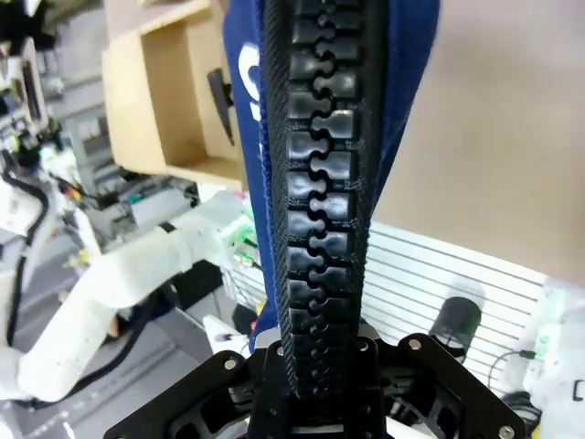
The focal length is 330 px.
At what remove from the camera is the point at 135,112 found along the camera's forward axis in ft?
1.607

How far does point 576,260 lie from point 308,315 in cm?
33.1

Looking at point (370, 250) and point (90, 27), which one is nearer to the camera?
point (370, 250)

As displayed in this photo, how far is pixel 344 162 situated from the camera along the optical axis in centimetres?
6.2

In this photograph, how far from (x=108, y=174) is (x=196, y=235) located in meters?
2.029

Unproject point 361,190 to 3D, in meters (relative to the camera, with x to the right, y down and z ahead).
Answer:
(0.014, -0.007, 0.064)

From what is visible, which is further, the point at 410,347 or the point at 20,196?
the point at 20,196

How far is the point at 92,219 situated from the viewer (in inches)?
85.72

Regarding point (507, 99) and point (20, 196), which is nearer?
point (507, 99)

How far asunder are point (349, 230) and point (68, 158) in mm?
2384

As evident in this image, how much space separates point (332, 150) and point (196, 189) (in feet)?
9.011

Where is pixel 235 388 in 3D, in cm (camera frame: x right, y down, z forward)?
(-1.7, 4.9, 9.1)

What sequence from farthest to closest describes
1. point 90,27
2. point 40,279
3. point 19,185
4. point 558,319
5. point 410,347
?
point 40,279 → point 90,27 → point 19,185 → point 558,319 → point 410,347

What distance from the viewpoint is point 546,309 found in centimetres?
40.2

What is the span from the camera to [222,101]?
0.407 meters

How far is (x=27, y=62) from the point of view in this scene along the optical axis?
4.398 ft

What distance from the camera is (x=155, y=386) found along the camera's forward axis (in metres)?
3.593

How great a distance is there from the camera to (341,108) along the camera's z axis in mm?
59

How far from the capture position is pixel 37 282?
9.667 feet

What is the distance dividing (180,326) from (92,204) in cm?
257.7

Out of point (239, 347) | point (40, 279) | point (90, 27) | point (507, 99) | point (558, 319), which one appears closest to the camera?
point (507, 99)

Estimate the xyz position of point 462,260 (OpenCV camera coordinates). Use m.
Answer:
(0.278, 0.055, 0.495)

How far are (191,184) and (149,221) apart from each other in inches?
18.30
